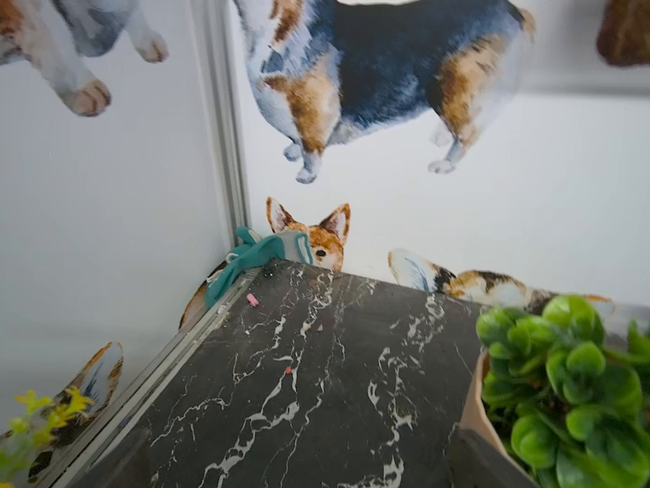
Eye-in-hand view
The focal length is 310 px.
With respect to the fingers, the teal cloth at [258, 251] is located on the left.
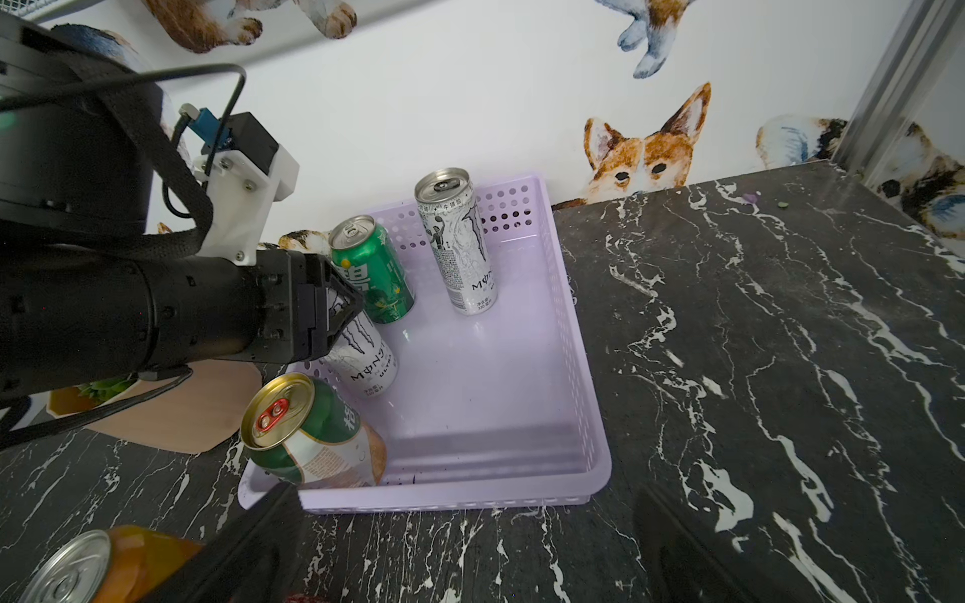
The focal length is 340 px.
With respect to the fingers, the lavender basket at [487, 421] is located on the right.
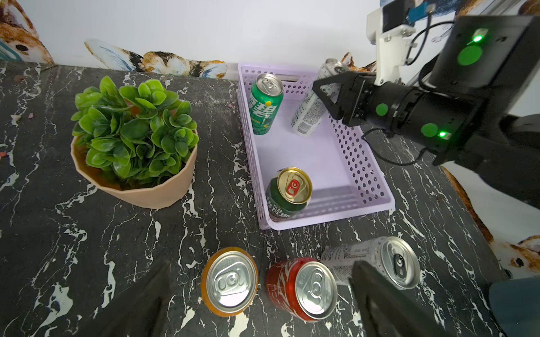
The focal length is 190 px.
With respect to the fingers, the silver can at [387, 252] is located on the right.
